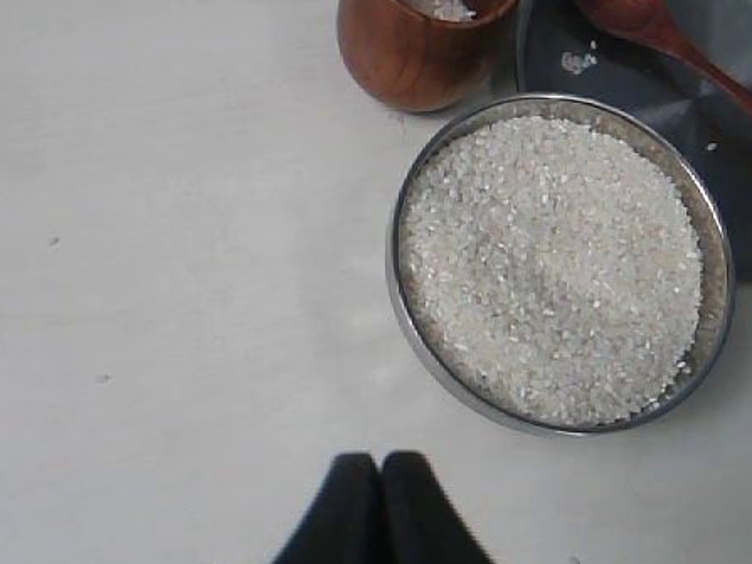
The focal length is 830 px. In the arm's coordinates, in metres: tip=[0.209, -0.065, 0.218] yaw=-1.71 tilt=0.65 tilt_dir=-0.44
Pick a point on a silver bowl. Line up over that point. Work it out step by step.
Silver bowl: pixel (601, 118)
Spot straight below the gripper: (250, 513)
Gap right in the image: about 0.133 m
Gap up in the image: about 0.159 m
Image right, in the arm's axes = (cos(yaw), sin(yaw)) = (cos(-1.71), sin(-1.71)) = (-0.139, -0.990)
Image up, in the arm's axes = (-sin(yaw), cos(yaw)) = (0.990, -0.139)
Move = gap right * image right + gap up * image up = 0.133 * (-0.139, -0.990) + 0.159 * (0.990, -0.139) = (0.139, -0.154) m
Goal = tip + move = (0.209, -0.065) + (0.139, -0.154) = (0.348, -0.219) m
Length of the move = sqrt(0.139^2 + (-0.154)^2) = 0.207 m
Already lined up (within 0.02 m)? 0.207 >= 0.02, so no
